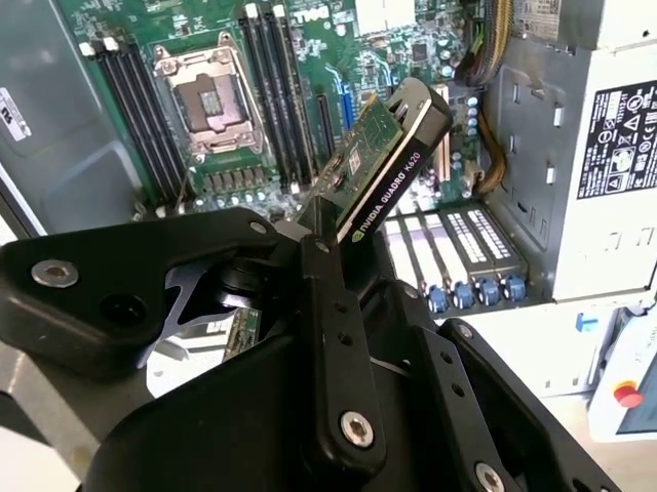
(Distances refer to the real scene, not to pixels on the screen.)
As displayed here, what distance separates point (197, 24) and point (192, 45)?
1.7cm

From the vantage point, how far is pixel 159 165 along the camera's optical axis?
0.382m

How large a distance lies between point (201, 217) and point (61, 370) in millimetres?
45

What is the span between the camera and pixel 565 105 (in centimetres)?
23.7

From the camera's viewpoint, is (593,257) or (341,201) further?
(593,257)

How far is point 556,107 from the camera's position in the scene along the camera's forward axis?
24.6cm

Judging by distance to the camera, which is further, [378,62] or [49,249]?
[378,62]

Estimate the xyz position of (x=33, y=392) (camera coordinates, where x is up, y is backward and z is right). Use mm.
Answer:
(-22, -61, -45)

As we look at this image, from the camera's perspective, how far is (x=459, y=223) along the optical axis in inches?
15.13

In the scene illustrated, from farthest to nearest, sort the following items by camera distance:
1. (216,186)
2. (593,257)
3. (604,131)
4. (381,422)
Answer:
(216,186), (593,257), (604,131), (381,422)

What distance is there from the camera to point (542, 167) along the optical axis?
10.86 inches

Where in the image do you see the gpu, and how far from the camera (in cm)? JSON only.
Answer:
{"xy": [395, 154], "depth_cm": 12.8}

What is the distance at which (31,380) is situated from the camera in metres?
0.061

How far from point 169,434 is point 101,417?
1.2 centimetres

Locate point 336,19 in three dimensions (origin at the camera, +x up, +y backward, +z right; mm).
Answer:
(180, -322, 7)

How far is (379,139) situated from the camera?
5.42 inches

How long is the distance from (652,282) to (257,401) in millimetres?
321

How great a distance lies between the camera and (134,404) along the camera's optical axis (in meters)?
0.064
